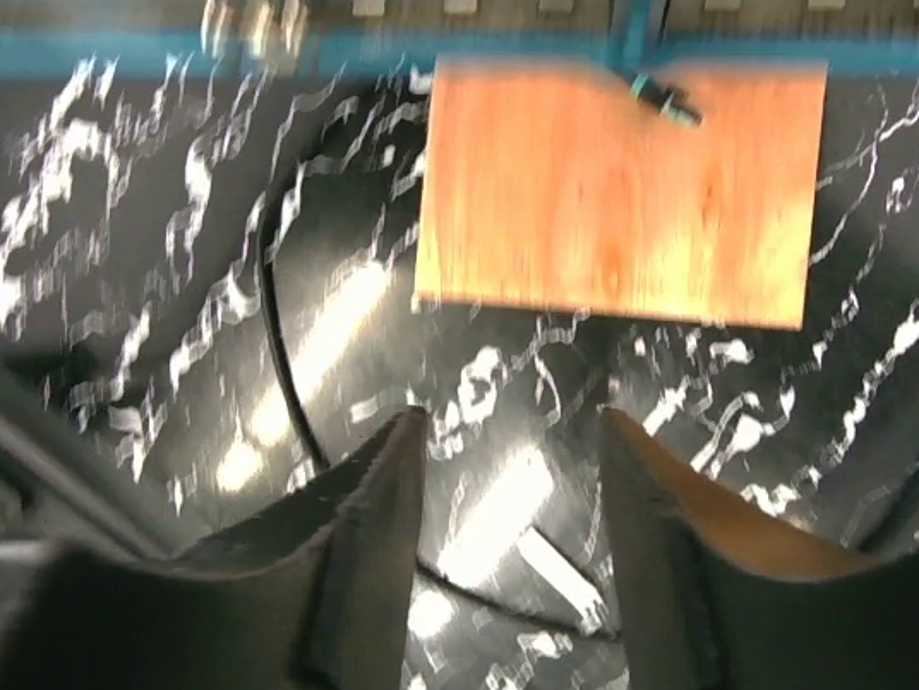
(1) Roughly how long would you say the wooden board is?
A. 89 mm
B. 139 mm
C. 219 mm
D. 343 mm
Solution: C
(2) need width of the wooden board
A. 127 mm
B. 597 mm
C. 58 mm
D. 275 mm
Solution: A
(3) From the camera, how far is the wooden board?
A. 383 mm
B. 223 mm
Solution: A
